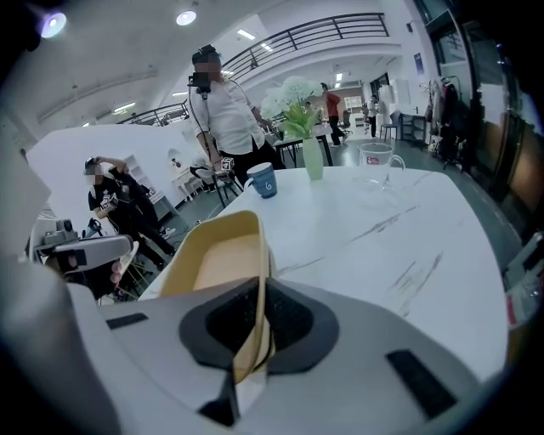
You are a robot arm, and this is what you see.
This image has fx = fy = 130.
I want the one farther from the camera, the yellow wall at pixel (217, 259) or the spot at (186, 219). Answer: It's the spot at (186, 219).
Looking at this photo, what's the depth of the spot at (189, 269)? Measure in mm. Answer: Roughly 150 millimeters from the viewpoint.
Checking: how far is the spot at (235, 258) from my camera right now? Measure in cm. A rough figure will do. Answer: Estimated at 15 centimeters.
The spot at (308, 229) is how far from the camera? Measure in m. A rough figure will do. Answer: Estimated at 0.24 meters.
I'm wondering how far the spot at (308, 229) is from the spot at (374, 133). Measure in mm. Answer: It's about 4419 millimeters.
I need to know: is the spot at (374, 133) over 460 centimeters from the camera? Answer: no
